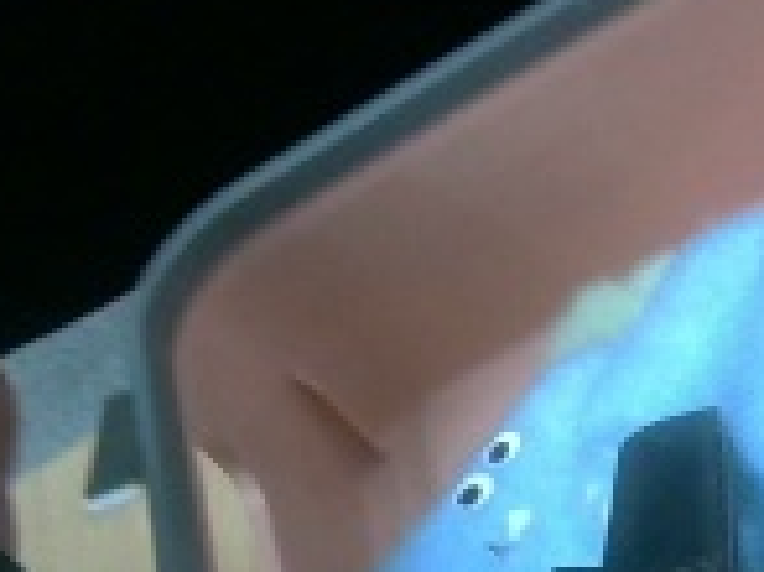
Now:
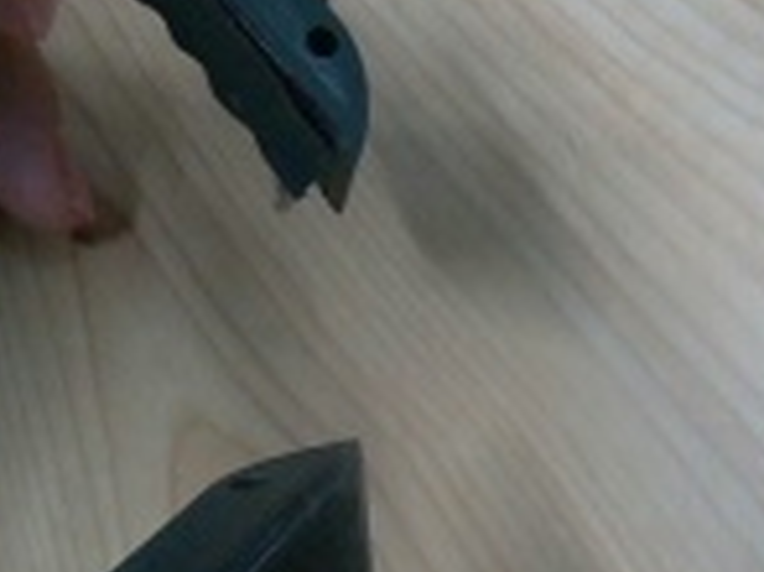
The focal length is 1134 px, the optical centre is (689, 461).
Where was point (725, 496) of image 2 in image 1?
out of view
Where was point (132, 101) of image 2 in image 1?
out of view
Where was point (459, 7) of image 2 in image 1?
out of view
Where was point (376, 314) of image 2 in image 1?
out of view
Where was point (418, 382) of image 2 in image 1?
out of view
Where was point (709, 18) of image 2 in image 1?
out of view
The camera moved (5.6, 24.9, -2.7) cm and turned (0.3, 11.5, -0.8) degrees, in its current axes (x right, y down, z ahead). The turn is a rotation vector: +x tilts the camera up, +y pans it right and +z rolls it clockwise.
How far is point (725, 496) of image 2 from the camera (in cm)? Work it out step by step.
Same point in image 1: out of view, so can't triangulate
Depth by eye ≈ 13.4 cm
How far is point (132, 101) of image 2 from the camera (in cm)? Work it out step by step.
Same point in image 1: out of view, so can't triangulate
Depth by eye ≈ 19.8 cm
